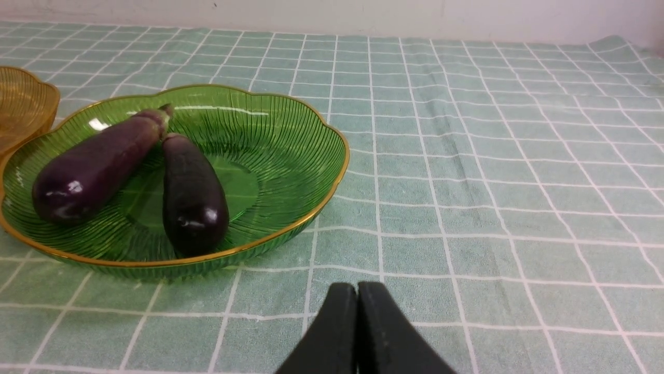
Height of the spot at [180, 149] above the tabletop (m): 0.033
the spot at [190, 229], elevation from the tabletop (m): 0.029
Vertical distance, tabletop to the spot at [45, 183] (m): 0.039
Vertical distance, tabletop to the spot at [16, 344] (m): 0.000
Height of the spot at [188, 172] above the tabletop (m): 0.039
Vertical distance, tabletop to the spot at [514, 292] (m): 0.000
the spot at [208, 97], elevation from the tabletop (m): 0.031
